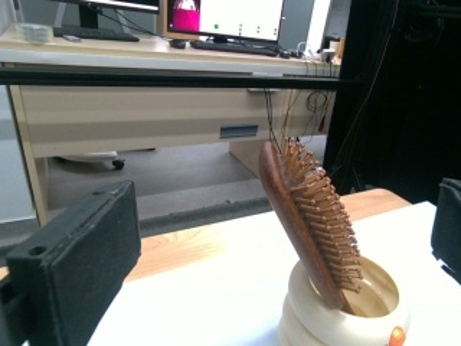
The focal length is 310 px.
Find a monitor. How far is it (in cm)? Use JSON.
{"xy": [239, 19], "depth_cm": 162.8}
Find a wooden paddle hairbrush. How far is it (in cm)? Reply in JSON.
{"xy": [304, 198], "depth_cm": 19.4}
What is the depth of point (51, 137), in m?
1.20
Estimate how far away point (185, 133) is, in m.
1.46
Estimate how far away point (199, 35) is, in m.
1.59
